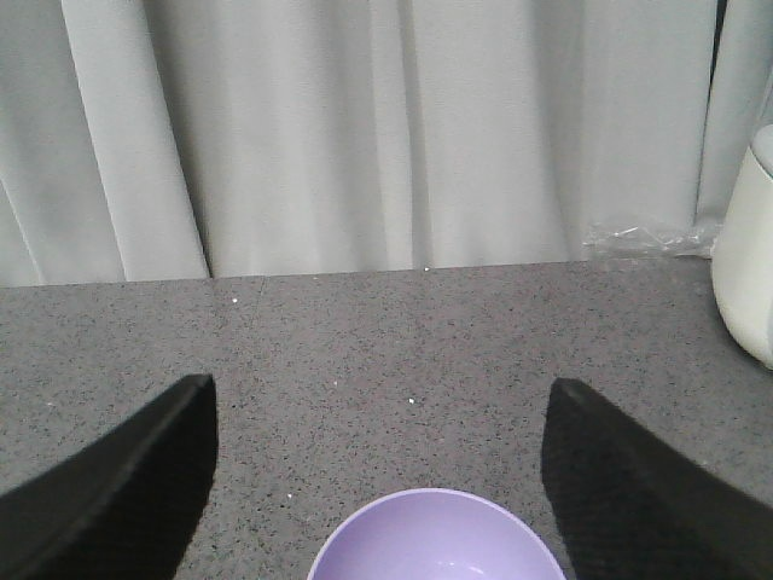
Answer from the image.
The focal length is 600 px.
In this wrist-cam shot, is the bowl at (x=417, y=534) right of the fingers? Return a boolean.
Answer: True
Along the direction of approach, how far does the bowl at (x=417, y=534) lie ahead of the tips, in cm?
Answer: 17.4 centimeters
